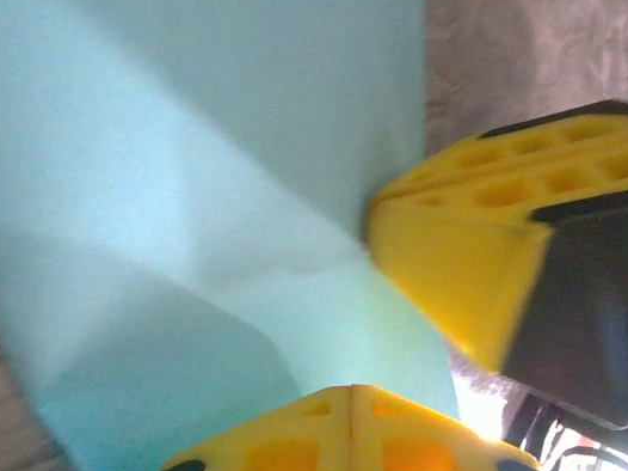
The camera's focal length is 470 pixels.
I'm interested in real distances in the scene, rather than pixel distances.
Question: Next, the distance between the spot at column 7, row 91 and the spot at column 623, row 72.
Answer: Straight line: 36.7 cm.

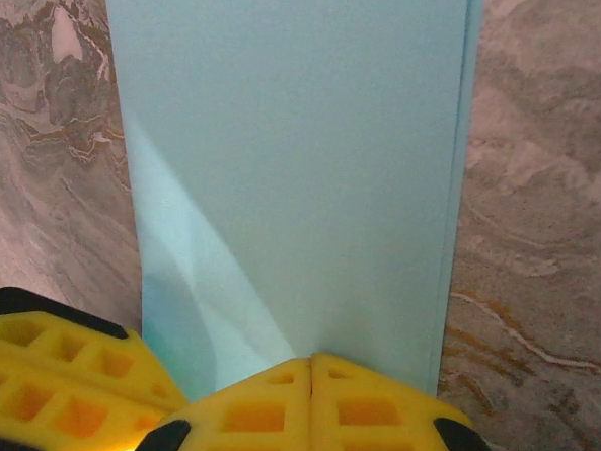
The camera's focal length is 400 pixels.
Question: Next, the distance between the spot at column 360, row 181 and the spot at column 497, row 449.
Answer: Straight line: 5.6 cm.

